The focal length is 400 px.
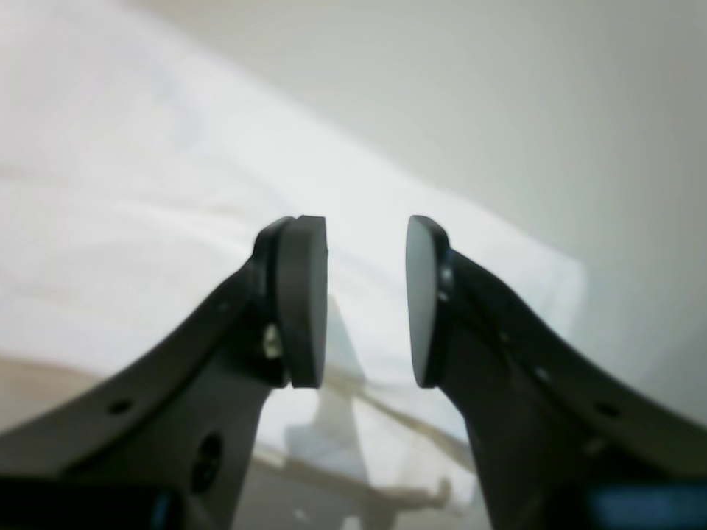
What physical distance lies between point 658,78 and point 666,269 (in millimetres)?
142

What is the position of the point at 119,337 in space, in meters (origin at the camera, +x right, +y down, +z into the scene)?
(-0.108, 0.034, 0.197)

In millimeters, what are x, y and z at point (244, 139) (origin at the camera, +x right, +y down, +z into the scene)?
(-57, -66, 218)

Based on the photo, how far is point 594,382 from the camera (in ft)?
0.191

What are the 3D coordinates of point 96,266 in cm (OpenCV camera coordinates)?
(-11.9, 0.1, 19.9)

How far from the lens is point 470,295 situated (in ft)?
0.265

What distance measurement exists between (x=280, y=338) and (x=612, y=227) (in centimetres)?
25.8

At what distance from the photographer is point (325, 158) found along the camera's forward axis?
22.7cm

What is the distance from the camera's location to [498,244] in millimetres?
241

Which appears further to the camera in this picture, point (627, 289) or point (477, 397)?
point (627, 289)

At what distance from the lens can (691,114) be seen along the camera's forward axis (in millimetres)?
282

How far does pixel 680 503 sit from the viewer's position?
0.119 ft

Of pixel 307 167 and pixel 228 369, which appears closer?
pixel 228 369

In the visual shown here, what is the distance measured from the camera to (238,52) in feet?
0.720

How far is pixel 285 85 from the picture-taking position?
0.224 meters

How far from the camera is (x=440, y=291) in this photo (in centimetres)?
8.4

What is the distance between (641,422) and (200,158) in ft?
0.700

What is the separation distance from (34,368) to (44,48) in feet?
0.485

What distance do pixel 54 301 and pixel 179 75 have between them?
0.123 metres

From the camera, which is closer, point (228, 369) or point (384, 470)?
point (228, 369)

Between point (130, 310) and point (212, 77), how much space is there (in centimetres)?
12.4
